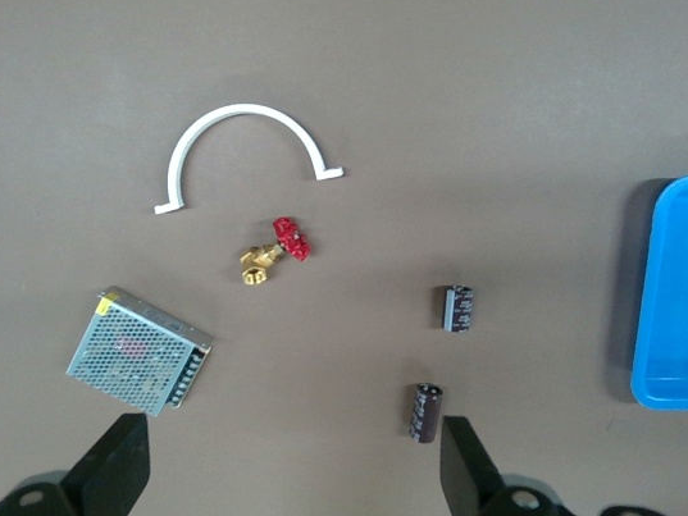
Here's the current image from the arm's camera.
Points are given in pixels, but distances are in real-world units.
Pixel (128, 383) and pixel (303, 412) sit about 20.0 cm from each other.
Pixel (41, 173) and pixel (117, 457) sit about 49.3 cm from each other.
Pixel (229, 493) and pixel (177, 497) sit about 6.5 cm from each other.
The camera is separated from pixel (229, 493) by 60.4 cm.
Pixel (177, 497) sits 60.2 cm from the camera.
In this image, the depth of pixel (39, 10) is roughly 48.6 cm.
